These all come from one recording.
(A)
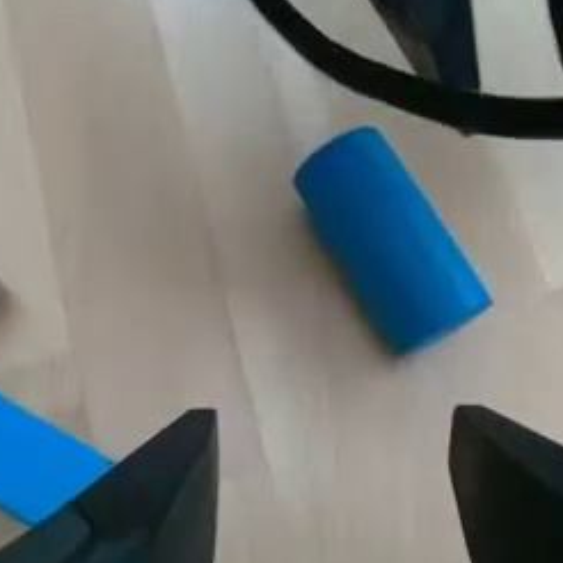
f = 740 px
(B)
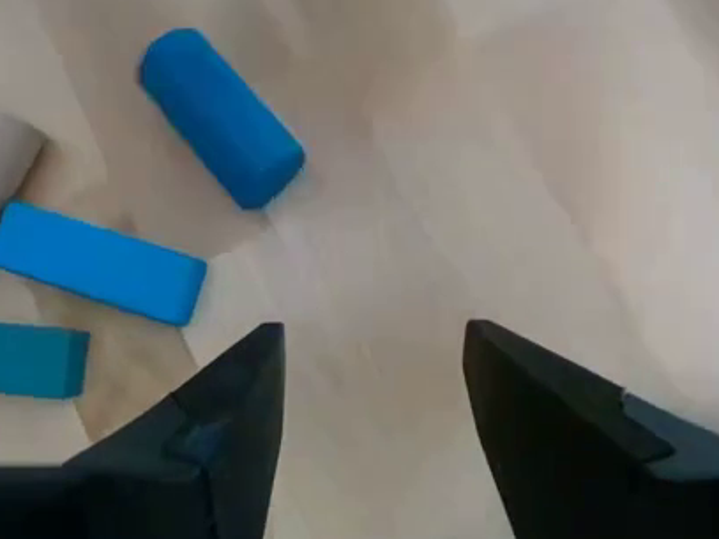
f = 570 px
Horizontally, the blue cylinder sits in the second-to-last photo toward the right.
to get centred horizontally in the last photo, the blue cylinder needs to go right.
